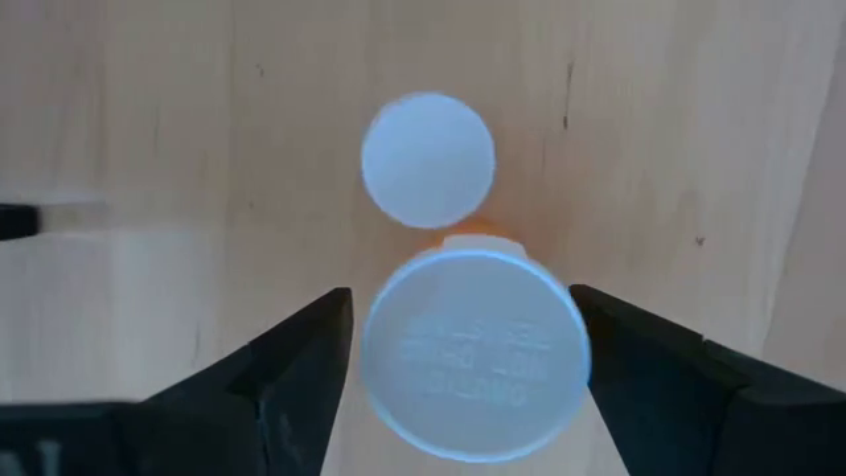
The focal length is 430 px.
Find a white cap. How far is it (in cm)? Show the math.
Position in the image: (427, 147)
Endpoints: (424, 92), (432, 227)
Size in pixels = √((432 − 424)² + (227 − 92)²) = 135 px
Actual size ≈ 2.7 cm
Depth = focal length × actual size ÷ size in pixels = 430 × 2.7 ÷ 135 = 8.6 cm
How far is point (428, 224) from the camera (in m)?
0.09
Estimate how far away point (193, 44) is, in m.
0.15
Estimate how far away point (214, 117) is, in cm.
15.3
